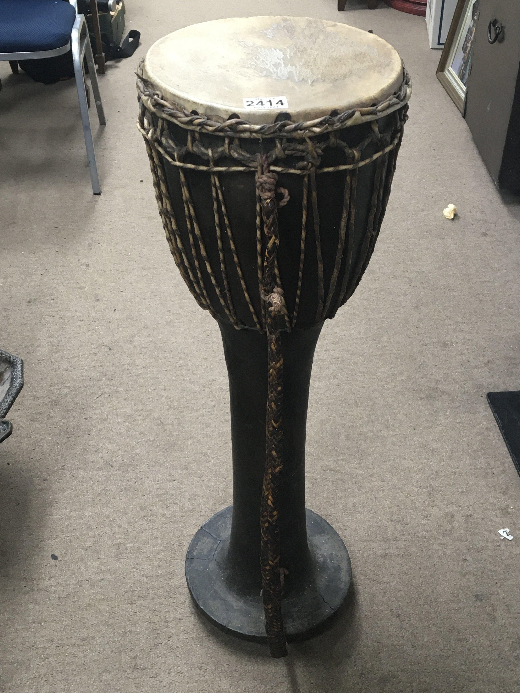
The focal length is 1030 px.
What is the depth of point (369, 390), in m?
2.18
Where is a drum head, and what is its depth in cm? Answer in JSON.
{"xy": [272, 69], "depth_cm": 128.6}
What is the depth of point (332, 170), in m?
1.21
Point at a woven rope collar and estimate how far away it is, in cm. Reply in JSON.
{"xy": [273, 127], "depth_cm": 116.7}
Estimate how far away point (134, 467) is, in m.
2.01
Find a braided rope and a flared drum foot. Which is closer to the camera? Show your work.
Braided rope: at (270, 418), depth ~ 132.6 cm
Flared drum foot: at (250, 607), depth ~ 170.5 cm
Comparison: 132.6 < 170.5
Closer to the camera: braided rope
